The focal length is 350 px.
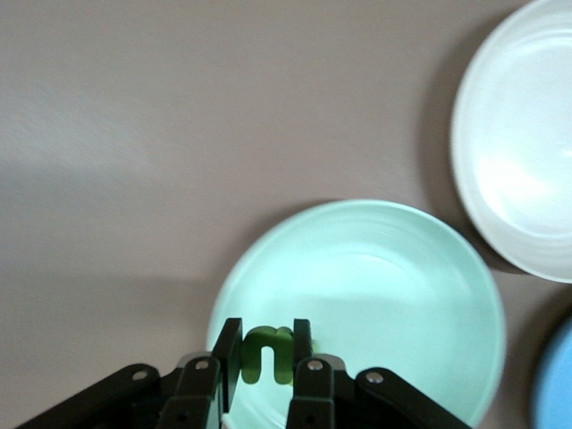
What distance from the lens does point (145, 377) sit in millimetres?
108

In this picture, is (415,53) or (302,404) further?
(415,53)

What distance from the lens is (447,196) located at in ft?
0.830

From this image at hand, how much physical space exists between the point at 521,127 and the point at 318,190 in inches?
6.16

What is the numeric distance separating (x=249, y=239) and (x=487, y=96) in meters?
0.195

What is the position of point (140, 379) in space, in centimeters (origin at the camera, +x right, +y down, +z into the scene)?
(-4.6, 5.0, 10.7)

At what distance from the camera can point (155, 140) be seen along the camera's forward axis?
0.748 ft

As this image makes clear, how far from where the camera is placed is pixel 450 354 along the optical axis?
0.255 m

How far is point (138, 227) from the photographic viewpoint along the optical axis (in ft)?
0.759

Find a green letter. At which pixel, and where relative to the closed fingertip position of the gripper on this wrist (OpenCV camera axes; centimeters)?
(254, 351), offset (-0.5, -0.5, -1.6)

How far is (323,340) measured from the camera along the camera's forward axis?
0.247 meters

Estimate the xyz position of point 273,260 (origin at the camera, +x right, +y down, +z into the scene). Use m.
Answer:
(-0.010, 0.028, 0.227)

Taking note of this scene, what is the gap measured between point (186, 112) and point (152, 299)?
12.9 cm

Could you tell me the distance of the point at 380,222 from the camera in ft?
0.771

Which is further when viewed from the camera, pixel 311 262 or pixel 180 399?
pixel 311 262

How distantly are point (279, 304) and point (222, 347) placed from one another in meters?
0.108

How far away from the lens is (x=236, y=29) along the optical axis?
0.228 metres

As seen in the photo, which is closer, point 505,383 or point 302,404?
point 302,404
